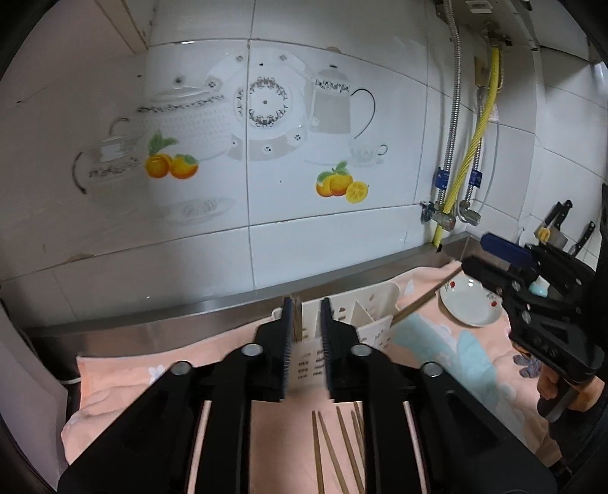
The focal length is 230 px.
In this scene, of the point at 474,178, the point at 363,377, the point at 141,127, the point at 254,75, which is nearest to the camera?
the point at 363,377

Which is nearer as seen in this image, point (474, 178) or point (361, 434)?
point (361, 434)

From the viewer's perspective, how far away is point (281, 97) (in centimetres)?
24.7

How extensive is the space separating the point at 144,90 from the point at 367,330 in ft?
1.290

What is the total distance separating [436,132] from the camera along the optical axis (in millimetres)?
383

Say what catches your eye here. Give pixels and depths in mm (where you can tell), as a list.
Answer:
- small white plate [467, 304]: 476 mm
- peach cloth [456, 361]: 348 mm
- white utensil holder [366, 304]: 351 mm
- brown chopstick [296, 320]

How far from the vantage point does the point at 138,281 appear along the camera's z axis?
267 millimetres

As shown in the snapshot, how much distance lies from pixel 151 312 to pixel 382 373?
0.350m

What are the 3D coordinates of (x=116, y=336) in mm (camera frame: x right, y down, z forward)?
(-292, 140, 251)

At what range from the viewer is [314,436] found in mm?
247

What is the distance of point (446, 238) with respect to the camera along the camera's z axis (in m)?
0.561

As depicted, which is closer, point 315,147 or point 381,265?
point 315,147

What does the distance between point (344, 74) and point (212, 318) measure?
0.403 m

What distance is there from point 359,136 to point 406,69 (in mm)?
171

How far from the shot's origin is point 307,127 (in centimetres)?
28.1

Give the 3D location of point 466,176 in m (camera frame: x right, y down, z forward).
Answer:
(0.397, -0.171, 0.462)

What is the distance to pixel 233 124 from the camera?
0.240 meters

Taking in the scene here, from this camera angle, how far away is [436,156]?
16.29 inches
